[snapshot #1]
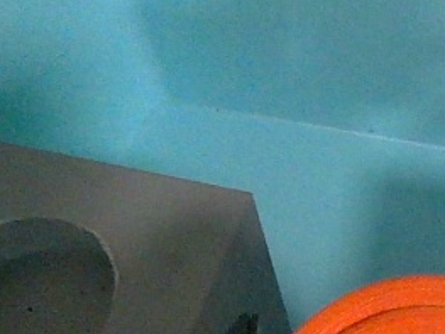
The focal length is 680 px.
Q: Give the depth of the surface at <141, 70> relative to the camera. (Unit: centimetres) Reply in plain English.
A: The scene depth at the surface at <141, 70> is 30.1 cm.
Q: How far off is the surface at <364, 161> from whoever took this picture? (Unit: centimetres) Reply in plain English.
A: From the lens, the surface at <364, 161> is about 28.0 cm away.
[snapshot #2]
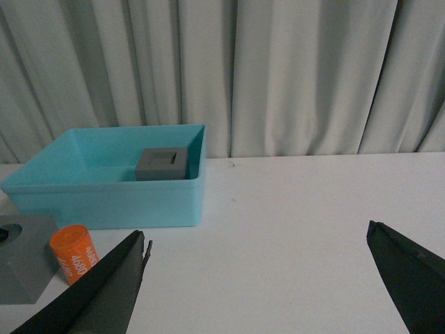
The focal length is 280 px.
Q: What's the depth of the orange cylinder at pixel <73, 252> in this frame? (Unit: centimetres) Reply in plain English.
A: Relative to the camera, the orange cylinder at pixel <73, 252> sits at a depth of 34.6 cm.
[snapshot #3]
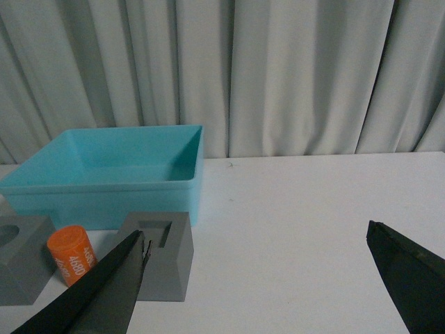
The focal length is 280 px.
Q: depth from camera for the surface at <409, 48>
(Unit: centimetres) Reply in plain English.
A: From where the picture was taken, the surface at <409, 48> is about 54.2 cm away.
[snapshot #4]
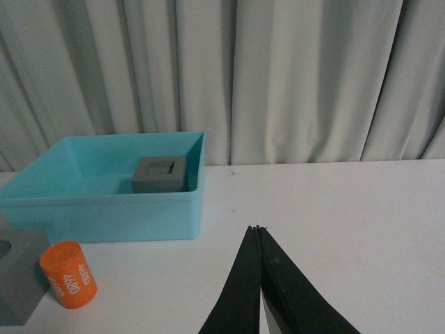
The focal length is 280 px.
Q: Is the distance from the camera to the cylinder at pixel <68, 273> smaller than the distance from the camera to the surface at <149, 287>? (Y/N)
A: Y
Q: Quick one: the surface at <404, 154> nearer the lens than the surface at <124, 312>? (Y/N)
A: N
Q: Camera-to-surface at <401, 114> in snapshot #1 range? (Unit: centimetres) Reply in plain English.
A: In camera coordinates, the surface at <401, 114> in snapshot #1 has a depth of 27.3 cm.
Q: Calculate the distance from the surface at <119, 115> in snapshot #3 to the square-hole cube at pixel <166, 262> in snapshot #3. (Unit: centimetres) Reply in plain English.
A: Taking depth into account, the surface at <119, 115> in snapshot #3 and the square-hole cube at pixel <166, 262> in snapshot #3 are 41.2 cm apart.
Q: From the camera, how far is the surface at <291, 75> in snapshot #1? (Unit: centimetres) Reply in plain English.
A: Relative to the camera, the surface at <291, 75> in snapshot #1 sits at a depth of 28.1 cm.
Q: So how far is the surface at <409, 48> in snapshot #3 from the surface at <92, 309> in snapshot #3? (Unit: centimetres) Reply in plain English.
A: Between the surface at <409, 48> in snapshot #3 and the surface at <92, 309> in snapshot #3, the distance is 68.0 cm.
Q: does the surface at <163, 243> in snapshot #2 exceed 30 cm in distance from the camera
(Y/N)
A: Y
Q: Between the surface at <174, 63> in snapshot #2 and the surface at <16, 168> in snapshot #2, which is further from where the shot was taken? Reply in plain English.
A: When the surface at <16, 168> in snapshot #2 and the surface at <174, 63> in snapshot #2 are compared by camera distance, the farther is the surface at <16, 168> in snapshot #2.
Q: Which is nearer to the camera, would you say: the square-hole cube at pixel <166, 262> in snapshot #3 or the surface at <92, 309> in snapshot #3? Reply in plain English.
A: From the camera's viewpoint, the closer of the square-hole cube at pixel <166, 262> in snapshot #3 and the surface at <92, 309> in snapshot #3 is the surface at <92, 309> in snapshot #3.
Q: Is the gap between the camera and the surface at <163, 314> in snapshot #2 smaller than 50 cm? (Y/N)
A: Y
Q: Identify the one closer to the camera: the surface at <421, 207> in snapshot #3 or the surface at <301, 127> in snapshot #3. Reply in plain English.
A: Between the surface at <421, 207> in snapshot #3 and the surface at <301, 127> in snapshot #3, the one more in the foreground is the surface at <421, 207> in snapshot #3.
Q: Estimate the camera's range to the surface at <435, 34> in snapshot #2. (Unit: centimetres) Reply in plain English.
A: Measured from the camera, the surface at <435, 34> in snapshot #2 is 52.4 cm away.
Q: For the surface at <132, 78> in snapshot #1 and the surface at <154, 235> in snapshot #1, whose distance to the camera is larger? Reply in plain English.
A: Of the surface at <132, 78> in snapshot #1 and the surface at <154, 235> in snapshot #1, the more remote from the camera is the surface at <132, 78> in snapshot #1.
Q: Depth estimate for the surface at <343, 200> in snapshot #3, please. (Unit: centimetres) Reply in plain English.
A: The camera sees the surface at <343, 200> in snapshot #3 at a depth of 54.6 cm.
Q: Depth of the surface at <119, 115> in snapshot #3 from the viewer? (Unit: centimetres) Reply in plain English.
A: The distance from the camera to the surface at <119, 115> in snapshot #3 is 62.2 cm.
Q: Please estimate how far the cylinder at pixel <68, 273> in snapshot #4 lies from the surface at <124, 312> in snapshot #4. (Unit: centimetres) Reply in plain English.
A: From the cylinder at pixel <68, 273> in snapshot #4 to the surface at <124, 312> in snapshot #4 it is 8.9 cm.
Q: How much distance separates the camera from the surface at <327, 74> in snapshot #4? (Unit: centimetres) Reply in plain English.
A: Along the camera's viewing axis, the surface at <327, 74> in snapshot #4 is 56.9 cm out.
